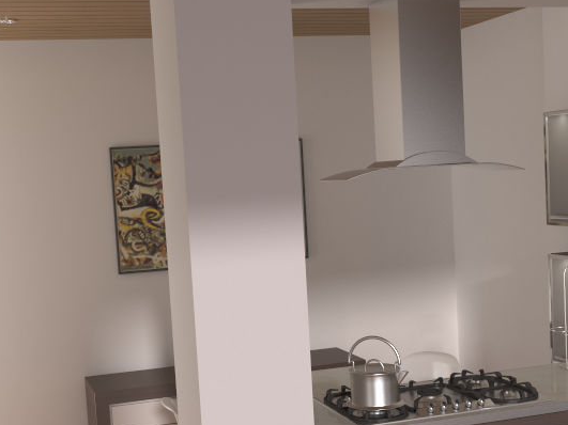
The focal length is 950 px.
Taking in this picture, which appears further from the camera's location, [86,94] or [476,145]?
[476,145]

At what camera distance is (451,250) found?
672 cm

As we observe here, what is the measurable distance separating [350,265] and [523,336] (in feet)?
4.11

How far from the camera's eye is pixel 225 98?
315 cm

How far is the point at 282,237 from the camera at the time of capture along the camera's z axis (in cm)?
323

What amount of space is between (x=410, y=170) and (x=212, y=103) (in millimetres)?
3638

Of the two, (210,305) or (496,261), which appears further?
(496,261)

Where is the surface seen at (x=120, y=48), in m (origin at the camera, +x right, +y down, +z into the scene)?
(-1.02, -1.02, 5.96)

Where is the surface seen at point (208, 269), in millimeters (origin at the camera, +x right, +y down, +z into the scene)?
(-253, 191, 3148)

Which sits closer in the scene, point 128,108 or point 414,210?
point 128,108

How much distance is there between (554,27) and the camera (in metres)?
5.20

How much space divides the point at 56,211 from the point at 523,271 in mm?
2920

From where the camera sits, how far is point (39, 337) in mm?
5840

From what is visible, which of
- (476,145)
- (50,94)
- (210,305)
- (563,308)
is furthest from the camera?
(476,145)

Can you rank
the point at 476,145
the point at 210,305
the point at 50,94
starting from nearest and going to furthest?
the point at 210,305
the point at 50,94
the point at 476,145

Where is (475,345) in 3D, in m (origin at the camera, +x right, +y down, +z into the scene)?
(1.32, 0.92, 6.52)

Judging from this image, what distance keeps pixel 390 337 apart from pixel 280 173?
11.8 feet

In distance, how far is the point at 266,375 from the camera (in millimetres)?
3221

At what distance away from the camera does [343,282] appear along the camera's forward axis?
647 cm

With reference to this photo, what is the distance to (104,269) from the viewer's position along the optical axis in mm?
5956

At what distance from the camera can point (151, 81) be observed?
603 centimetres

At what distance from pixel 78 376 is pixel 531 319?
9.33ft

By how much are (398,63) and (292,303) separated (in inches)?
37.4
